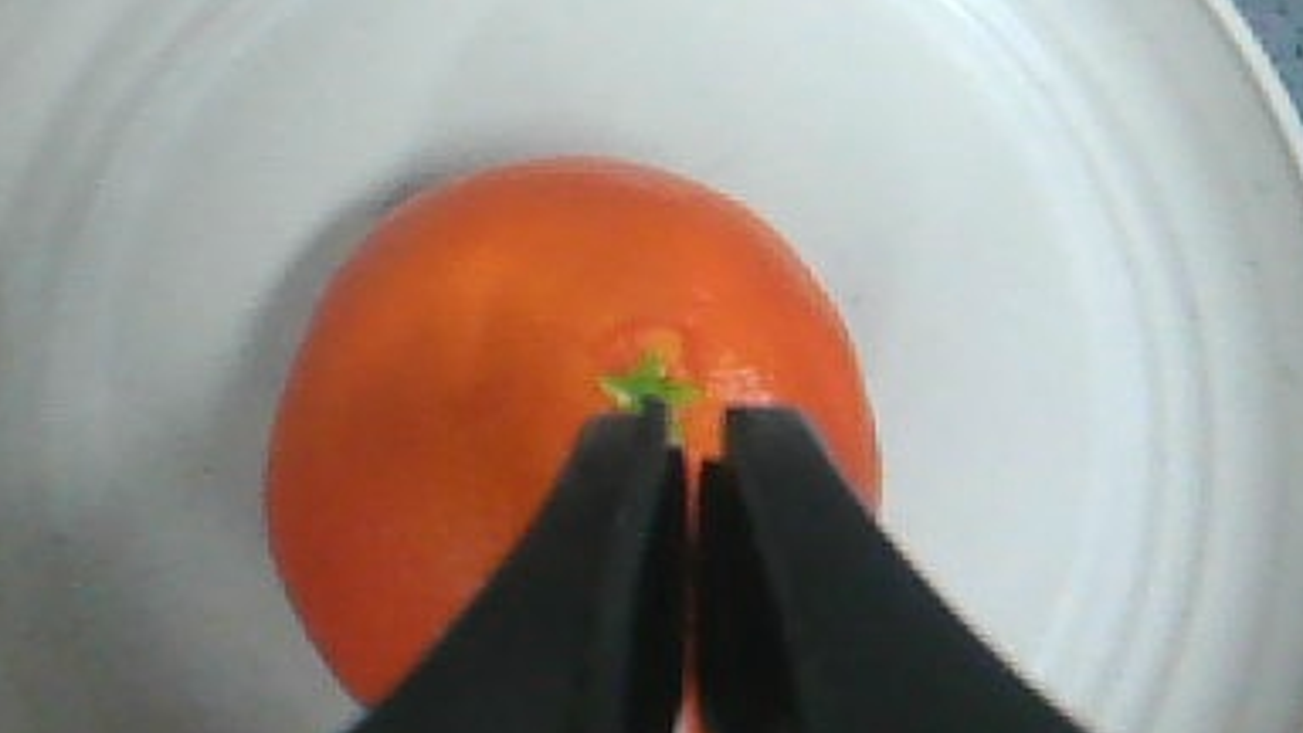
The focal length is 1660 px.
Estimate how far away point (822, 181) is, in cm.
24.9
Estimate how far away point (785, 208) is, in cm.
24.7
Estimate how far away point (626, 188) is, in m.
0.19
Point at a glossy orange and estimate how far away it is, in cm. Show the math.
Pixel: (531, 300)
Opposite edges: (270, 497), (812, 282)
Apparent size = sqrt((812 - 270)^2 + (497 - 282)^2) = 583 px
Physical size ≈ 6.5 cm
Depth = focal length * physical size / apparent size = 1660 * 6.5 / 583 = 18.5 cm
